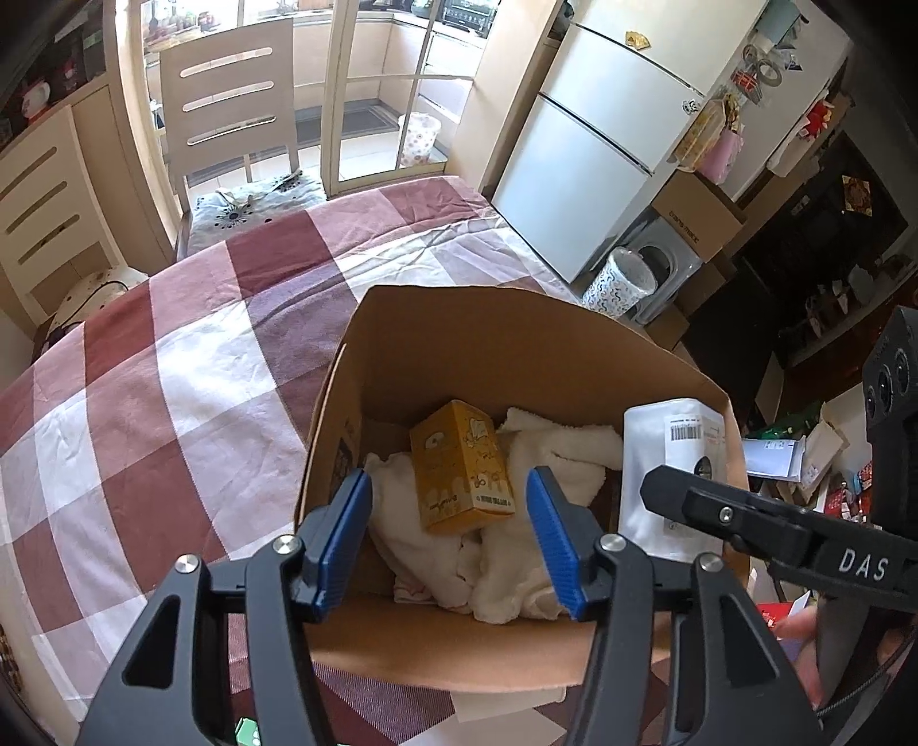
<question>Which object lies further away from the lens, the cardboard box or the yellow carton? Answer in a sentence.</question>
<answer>The yellow carton is deeper.</answer>
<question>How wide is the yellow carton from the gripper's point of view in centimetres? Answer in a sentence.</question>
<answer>I'd put it at 6.5 cm.</answer>
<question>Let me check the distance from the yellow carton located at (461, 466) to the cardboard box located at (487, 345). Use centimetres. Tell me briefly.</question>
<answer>Best guess: 8.3 cm.</answer>
